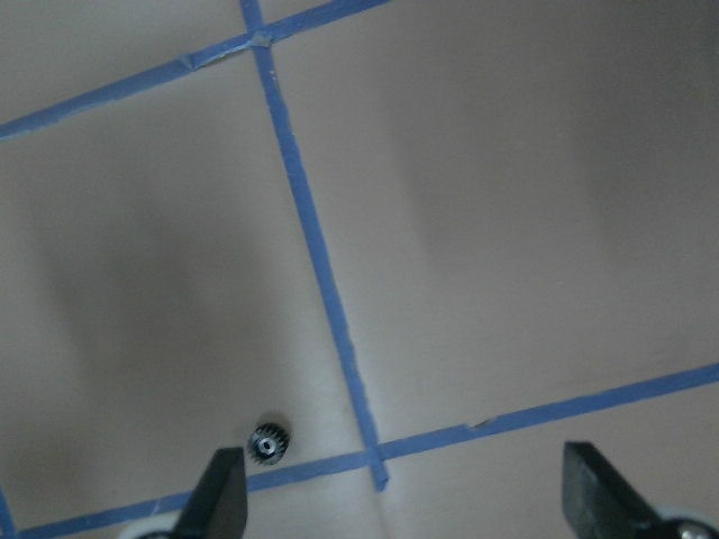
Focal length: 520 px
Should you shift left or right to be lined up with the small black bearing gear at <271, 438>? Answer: left
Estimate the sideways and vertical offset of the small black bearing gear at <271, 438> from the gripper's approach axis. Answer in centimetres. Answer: left: 6.5 cm, then down: 5.6 cm
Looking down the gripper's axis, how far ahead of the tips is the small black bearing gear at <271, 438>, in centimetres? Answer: 13.7 cm
